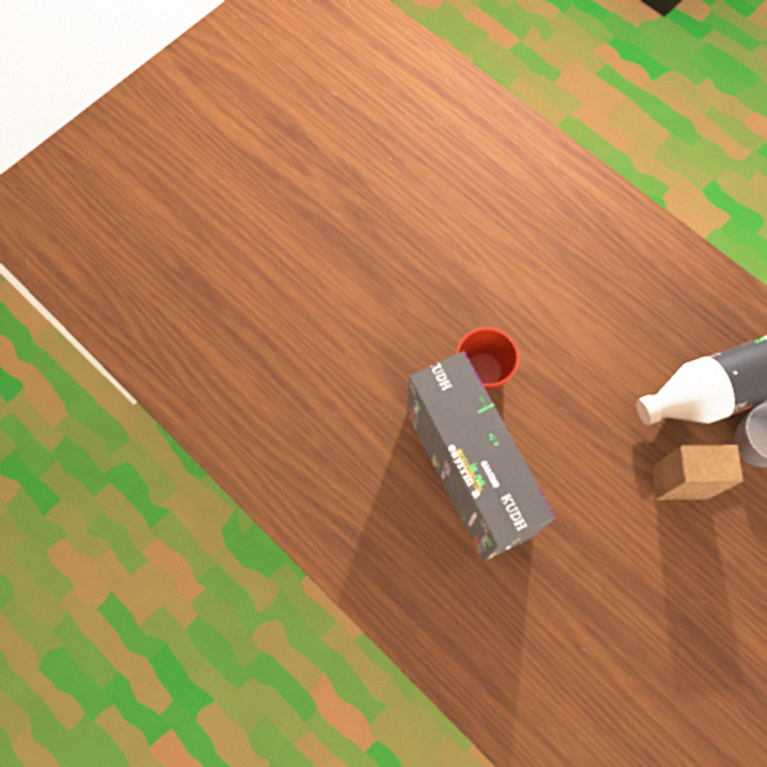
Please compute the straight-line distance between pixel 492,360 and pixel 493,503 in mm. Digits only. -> 227
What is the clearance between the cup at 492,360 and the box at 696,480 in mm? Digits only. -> 182
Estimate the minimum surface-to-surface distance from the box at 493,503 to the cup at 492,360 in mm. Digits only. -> 6
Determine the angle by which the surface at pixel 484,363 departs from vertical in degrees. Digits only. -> 90
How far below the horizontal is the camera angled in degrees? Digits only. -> 71
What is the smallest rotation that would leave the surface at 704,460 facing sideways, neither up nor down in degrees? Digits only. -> 90
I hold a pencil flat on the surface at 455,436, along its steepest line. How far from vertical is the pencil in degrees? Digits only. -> 90
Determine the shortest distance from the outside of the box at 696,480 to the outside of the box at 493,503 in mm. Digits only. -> 142
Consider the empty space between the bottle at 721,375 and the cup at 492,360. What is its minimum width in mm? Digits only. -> 137
